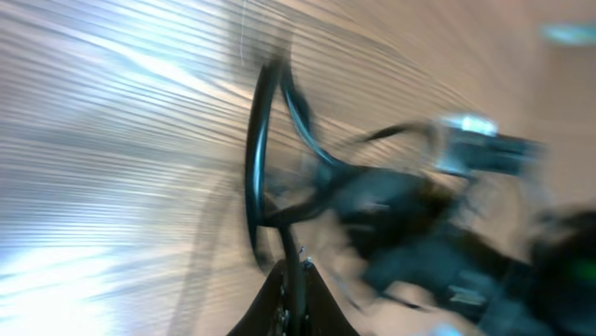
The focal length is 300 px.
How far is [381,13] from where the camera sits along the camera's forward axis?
391mm

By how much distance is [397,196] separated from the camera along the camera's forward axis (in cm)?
21.6

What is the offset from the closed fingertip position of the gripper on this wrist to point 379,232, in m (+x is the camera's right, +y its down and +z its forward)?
(0.058, 0.012, 0.121)

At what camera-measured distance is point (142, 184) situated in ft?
0.86

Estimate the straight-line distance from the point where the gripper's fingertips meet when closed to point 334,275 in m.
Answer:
0.38

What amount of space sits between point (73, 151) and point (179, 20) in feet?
0.44

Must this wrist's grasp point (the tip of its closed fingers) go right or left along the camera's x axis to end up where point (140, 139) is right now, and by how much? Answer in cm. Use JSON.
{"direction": "left", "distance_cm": 13.2}

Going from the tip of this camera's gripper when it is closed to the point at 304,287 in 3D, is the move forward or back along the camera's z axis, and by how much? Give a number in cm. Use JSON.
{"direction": "back", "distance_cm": 2.1}

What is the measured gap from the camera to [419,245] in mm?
202

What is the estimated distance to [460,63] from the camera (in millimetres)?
542

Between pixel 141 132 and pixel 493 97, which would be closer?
pixel 141 132

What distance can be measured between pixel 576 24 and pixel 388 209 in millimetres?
817

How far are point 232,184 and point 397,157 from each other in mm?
288

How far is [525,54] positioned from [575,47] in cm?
14.7

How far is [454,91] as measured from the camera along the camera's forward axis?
55.2 cm

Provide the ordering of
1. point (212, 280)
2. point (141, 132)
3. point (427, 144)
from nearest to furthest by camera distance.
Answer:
point (141, 132)
point (212, 280)
point (427, 144)

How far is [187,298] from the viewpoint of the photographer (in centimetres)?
31.7

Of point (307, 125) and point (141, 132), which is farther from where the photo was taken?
point (307, 125)

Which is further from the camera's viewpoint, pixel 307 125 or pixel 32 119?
pixel 307 125

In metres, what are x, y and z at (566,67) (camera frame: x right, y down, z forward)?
(0.667, -0.252, 0.747)

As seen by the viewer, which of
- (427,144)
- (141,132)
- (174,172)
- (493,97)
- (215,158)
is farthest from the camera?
(493,97)

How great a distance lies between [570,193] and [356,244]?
30.48 inches

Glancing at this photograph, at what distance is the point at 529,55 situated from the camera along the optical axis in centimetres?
73.3

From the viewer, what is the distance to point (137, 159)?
0.26 meters

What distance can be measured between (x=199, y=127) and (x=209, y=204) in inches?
3.12

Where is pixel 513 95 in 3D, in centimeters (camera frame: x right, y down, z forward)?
(52.2, -17.8, 73.0)

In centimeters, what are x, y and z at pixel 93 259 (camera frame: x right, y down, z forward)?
(-17.3, 7.7, 25.3)
